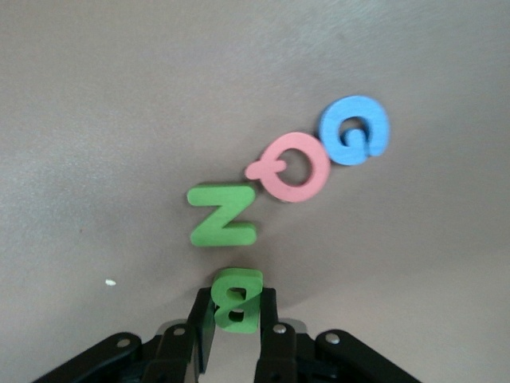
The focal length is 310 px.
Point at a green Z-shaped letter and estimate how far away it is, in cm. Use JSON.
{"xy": [217, 230], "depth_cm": 15.1}
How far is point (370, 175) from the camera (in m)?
0.156
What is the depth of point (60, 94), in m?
0.140
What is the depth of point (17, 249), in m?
0.156
